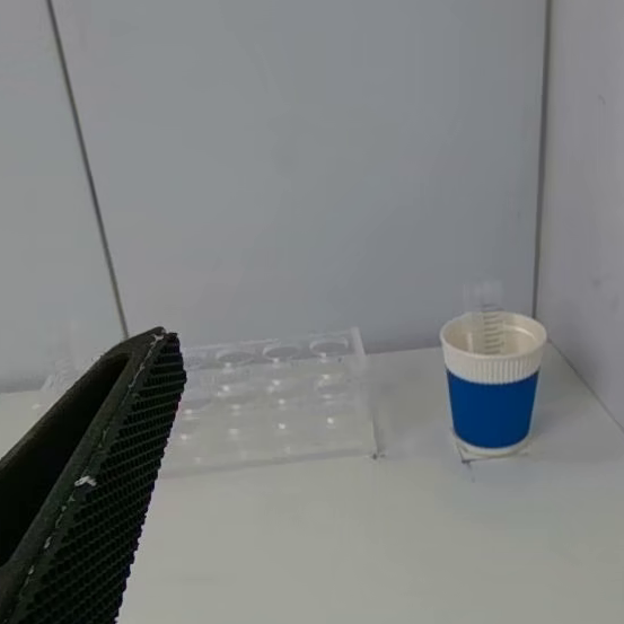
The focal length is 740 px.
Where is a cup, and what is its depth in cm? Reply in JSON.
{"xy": [491, 378], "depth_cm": 51.3}
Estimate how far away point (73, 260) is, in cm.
64.3
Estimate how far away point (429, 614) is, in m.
0.422
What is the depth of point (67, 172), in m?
0.607
